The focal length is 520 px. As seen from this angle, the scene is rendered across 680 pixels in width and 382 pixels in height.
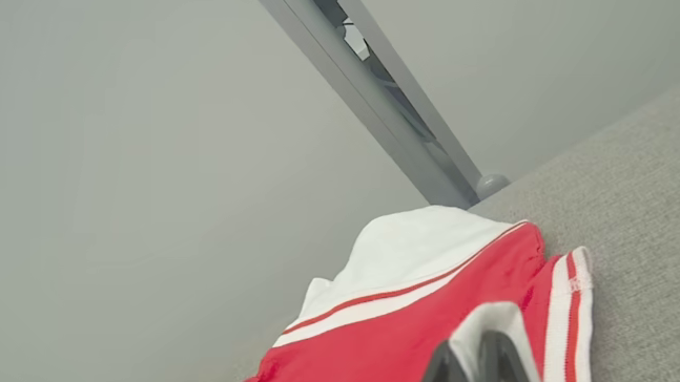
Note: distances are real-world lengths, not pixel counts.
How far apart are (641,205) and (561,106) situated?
1.182 feet

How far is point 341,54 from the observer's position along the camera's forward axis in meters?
0.54

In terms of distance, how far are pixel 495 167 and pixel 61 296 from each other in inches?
22.70

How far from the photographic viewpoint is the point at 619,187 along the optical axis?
20.4cm

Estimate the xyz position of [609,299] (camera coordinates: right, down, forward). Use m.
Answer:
(0.088, 0.034, 0.156)

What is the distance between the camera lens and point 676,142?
204 mm

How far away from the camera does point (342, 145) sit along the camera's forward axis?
1.894ft

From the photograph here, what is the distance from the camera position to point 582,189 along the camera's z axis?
0.22m

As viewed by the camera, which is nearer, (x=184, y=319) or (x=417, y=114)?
(x=417, y=114)

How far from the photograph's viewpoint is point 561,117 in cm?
51.9

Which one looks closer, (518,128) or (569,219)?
(569,219)

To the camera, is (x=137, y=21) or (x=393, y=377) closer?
(x=393, y=377)

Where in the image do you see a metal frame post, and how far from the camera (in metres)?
[342,54], 0.541 metres

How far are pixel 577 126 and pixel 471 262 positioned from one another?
377mm

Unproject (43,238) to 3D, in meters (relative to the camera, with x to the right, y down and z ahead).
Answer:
(-0.342, 0.062, 0.702)

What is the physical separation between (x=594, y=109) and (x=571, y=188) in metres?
0.32

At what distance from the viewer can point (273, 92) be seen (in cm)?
56.5

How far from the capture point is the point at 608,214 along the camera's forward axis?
19.4 centimetres
